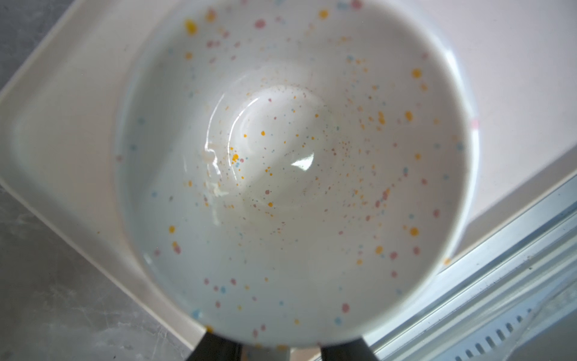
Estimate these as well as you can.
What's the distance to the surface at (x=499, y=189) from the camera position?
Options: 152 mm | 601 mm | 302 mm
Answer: 152 mm
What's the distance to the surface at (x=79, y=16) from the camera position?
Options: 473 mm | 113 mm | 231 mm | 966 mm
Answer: 113 mm
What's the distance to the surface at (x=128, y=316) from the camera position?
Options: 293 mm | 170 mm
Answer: 170 mm
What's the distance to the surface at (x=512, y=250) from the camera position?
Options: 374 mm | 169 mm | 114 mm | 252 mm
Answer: 169 mm
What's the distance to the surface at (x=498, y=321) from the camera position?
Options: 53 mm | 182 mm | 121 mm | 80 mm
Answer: 182 mm
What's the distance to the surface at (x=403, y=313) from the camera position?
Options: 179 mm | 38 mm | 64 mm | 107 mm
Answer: 179 mm
